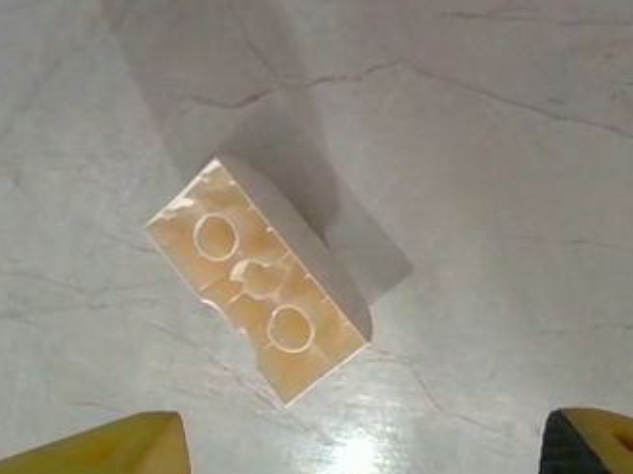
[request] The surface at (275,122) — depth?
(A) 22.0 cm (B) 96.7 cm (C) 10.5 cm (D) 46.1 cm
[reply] (A)
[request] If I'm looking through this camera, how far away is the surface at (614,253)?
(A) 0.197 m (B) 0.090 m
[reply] (A)
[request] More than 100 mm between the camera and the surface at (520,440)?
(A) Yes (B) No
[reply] (A)
